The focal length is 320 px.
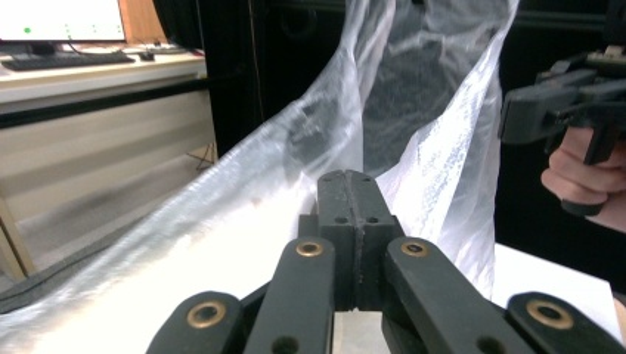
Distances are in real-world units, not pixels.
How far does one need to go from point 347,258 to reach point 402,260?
0.02 meters

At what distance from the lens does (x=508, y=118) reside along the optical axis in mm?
163

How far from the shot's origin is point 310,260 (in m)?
0.07

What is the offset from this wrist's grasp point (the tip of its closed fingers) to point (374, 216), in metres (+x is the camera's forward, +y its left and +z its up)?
(-0.029, -0.007, -0.003)

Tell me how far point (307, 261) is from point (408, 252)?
0.075 feet

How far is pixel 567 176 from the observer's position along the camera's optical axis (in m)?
0.22

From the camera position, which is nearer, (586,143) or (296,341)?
(296,341)

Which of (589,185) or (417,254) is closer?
(417,254)

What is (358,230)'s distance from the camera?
0.08m

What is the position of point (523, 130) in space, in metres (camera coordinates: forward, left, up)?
(0.161, -0.107, 0.024)

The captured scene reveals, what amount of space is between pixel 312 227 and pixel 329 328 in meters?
0.04

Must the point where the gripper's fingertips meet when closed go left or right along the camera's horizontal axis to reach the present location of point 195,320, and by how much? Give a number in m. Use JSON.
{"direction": "left", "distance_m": 0.030}

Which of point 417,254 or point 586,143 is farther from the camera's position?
point 586,143

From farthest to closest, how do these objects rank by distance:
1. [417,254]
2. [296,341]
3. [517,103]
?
[517,103] > [417,254] > [296,341]

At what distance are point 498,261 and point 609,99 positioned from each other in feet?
1.26

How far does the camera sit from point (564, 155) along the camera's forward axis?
22.3 centimetres

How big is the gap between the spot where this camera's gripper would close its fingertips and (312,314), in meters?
0.06

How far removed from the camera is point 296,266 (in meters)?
0.07

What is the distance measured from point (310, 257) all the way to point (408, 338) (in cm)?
2.6

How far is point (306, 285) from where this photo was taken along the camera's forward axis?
6.0cm

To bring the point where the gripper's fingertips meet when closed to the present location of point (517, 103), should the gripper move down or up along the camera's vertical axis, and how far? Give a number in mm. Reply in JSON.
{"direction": "up", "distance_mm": 44}

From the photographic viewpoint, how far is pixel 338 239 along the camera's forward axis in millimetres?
80

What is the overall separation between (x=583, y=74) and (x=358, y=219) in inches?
8.01

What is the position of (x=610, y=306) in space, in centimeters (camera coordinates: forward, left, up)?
(42.3, -39.5, -17.1)

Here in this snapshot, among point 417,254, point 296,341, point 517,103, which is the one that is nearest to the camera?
point 296,341

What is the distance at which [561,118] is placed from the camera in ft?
0.54

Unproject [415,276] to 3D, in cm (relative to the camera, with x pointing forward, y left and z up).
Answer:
(6.3, -2.0, -2.0)
